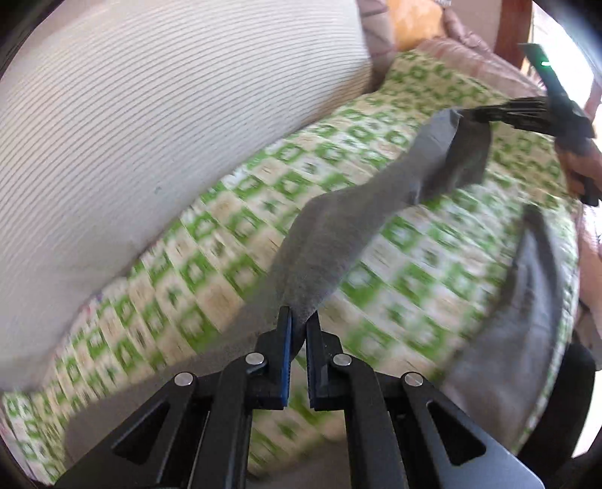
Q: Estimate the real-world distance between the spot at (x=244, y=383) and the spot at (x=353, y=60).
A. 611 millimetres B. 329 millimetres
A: A.
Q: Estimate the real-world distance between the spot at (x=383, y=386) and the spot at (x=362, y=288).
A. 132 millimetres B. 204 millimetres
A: A.
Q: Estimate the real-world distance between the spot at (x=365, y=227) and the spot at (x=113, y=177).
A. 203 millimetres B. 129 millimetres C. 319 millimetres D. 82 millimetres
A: C.
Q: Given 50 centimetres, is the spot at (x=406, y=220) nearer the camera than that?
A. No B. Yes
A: B.
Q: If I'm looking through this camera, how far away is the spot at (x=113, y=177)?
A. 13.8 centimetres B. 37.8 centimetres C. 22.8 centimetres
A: C.
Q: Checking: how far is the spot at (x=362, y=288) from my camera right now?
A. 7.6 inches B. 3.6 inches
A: A.
